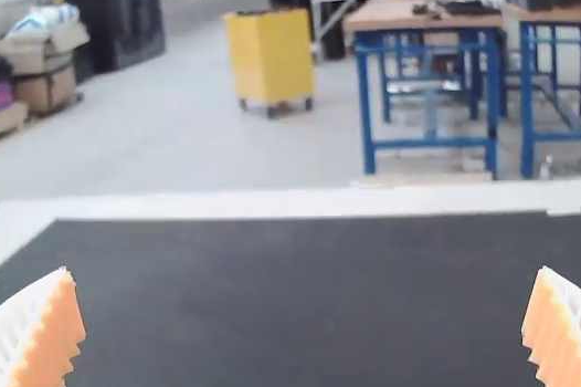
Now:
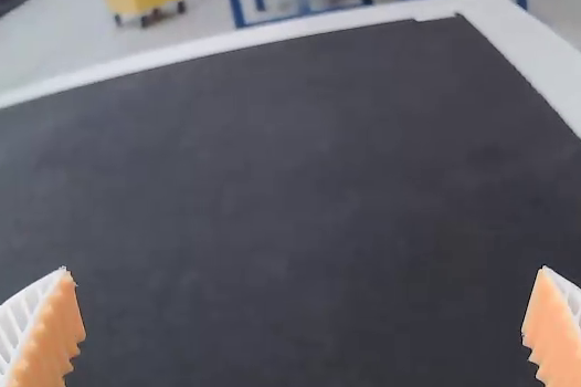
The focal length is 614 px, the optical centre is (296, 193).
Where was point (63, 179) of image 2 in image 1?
[203, 332]
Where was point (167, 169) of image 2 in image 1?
[308, 351]
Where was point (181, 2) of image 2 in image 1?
[309, 99]
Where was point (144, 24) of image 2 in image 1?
[270, 115]
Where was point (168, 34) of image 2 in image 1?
[293, 131]
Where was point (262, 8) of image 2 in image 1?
[389, 120]
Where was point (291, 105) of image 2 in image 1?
[427, 302]
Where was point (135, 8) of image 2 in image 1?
[263, 97]
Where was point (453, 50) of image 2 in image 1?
[576, 258]
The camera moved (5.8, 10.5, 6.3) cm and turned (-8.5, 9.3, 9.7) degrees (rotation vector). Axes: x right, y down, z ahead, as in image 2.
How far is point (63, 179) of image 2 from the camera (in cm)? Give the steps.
Same point in image 1: (203, 332)
Lens distortion: too large to triangulate
Depth ≈ 64.8 cm
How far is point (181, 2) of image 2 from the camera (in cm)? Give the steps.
Same point in image 1: (309, 99)
Lens distortion: too large to triangulate
Depth ≈ 418.4 cm
